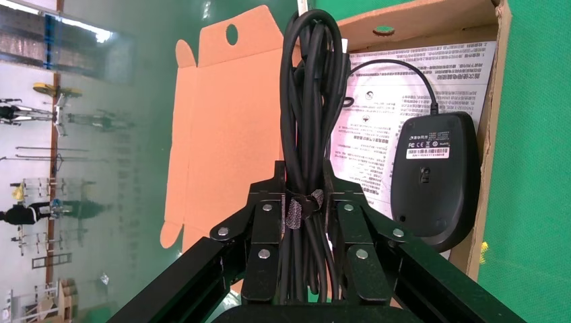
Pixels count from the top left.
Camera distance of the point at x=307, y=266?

Approximately 158 mm

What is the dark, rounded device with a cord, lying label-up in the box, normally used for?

It is a computer mouse, used to move a pointer and click on things on a screen.

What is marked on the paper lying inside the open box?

It is covered in lines of small dark printed text.

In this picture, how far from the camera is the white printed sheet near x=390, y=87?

Approximately 255 mm

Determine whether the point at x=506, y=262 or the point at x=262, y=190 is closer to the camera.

The point at x=262, y=190

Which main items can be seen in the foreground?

Black gripper, bundled black cable, open cardboard box, printed paper, black mouse

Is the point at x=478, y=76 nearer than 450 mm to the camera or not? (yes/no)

Yes

